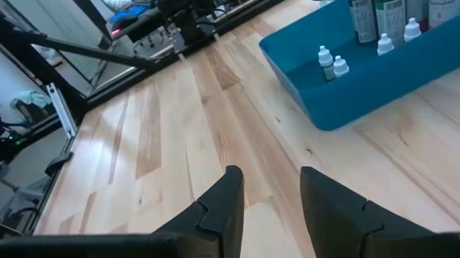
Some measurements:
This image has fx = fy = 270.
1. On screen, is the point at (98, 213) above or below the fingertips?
Below.
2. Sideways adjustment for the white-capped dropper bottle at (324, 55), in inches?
Right: 4 in.
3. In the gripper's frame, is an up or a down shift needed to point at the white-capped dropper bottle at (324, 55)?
Up.
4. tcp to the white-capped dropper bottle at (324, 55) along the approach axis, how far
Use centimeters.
Approximately 26 cm.
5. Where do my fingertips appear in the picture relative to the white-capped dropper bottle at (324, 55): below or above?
Below.
